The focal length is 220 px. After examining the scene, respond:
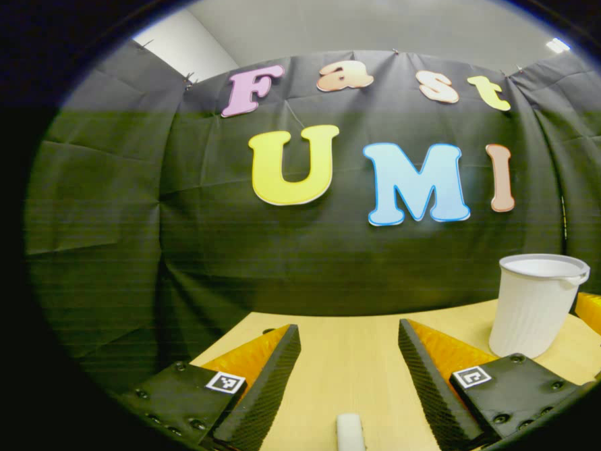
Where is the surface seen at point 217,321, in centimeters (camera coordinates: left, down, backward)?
(40.4, 48.6, -84.2)

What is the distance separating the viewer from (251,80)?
92.7 cm

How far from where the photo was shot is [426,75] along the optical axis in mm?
714

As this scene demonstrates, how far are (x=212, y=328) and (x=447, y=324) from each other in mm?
982

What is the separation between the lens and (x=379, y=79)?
2.457ft

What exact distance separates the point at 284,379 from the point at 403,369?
0.447 m

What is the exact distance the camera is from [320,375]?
37.6 cm

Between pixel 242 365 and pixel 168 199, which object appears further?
pixel 168 199

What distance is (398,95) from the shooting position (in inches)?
28.72

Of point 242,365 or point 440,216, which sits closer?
point 242,365

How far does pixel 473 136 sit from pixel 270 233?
3.273ft

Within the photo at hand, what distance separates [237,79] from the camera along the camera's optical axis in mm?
943

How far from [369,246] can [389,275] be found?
143 millimetres

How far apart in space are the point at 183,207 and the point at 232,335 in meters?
0.632

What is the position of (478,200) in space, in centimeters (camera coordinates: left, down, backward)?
(-69.2, -11.7, -62.3)

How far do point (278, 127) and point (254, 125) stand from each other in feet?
0.404

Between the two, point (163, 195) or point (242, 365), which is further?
point (163, 195)

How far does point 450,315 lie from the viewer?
56.9 cm

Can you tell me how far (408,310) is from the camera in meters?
0.686

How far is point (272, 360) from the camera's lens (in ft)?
0.310

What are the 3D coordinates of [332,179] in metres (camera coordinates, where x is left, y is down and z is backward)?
(-0.111, -0.191, -0.755)
